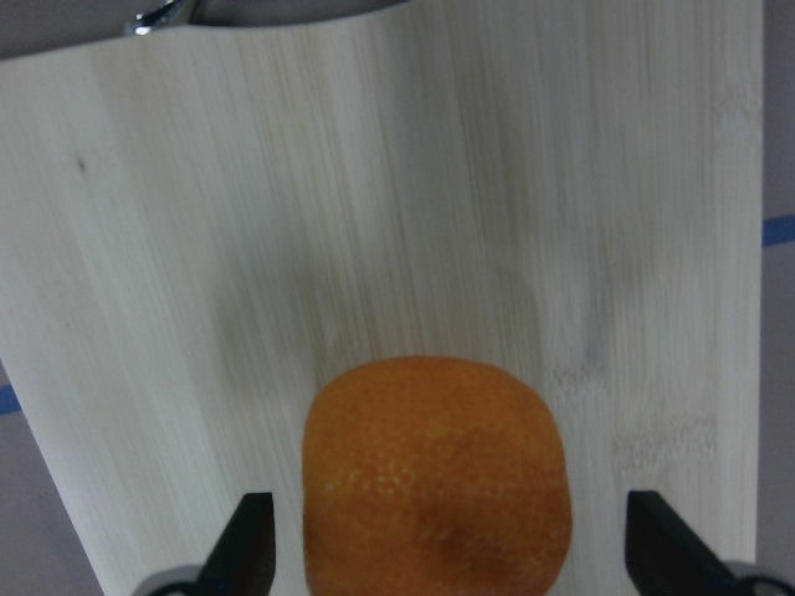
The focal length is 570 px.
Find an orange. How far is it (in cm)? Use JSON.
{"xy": [437, 489], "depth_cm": 12.7}
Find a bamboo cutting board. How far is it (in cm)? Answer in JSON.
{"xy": [514, 185], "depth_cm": 16.1}
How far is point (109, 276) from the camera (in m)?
0.16
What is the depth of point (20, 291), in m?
0.16
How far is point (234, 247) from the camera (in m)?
0.16
